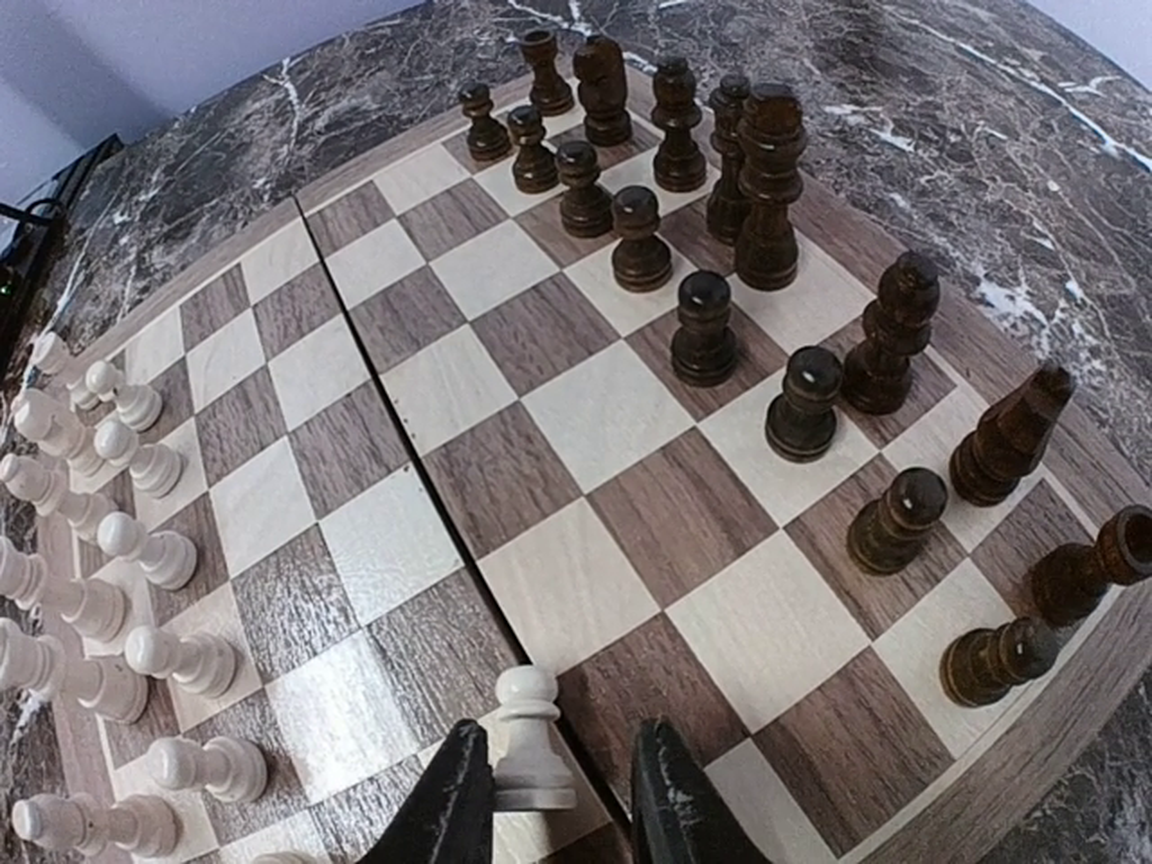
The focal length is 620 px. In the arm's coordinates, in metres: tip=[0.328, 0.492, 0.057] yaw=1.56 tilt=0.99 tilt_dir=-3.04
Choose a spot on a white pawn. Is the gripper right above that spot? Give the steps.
White pawn: at (533, 778)
Going straight down, the gripper lands at: (566, 747)
Error right in the picture: about -0.005 m
Error up in the picture: about -0.005 m
Picture right, in the arm's axes = (cos(yaw), sin(yaw)) = (cos(1.56), sin(1.56)) = (0.011, 1.000)
Picture up, in the arm's axes = (-sin(yaw), cos(yaw)) = (-1.000, 0.011)
Move = error right * picture right + error up * picture up = -0.005 * (0.011, 1.000) + (-0.005) * (-1.000, 0.011) = (0.005, -0.005) m
Goal = tip + move = (0.328, 0.492) + (0.005, -0.005) = (0.333, 0.487) m
Length of the move = sqrt(0.005^2 + (-0.005)^2) = 0.007 m
Lined up (within 0.02 m)? 0.007 < 0.02, so yes
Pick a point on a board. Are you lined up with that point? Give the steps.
Board: at (578, 512)
Going straight down, the gripper lands at: (566, 747)
Error right in the picture: about 0.000 m
Error up in the picture: about 0.050 m
Picture right, in the arm's axes = (cos(yaw), sin(yaw)) = (cos(1.56), sin(1.56)) = (0.011, 1.000)
Picture up, in the arm's axes = (-sin(yaw), cos(yaw)) = (-1.000, 0.011)
Move = error right * picture right + error up * picture up = 0.000 * (0.011, 1.000) + 0.050 * (-1.000, 0.011) = (-0.050, 0.001) m
Goal = tip + move = (0.328, 0.492) + (-0.050, 0.001) = (0.278, 0.493) m
Length of the move = sqrt((-0.050)^2 + 0.001^2) = 0.050 m
Lined up (within 0.02 m)? 0.050 >= 0.02, so no
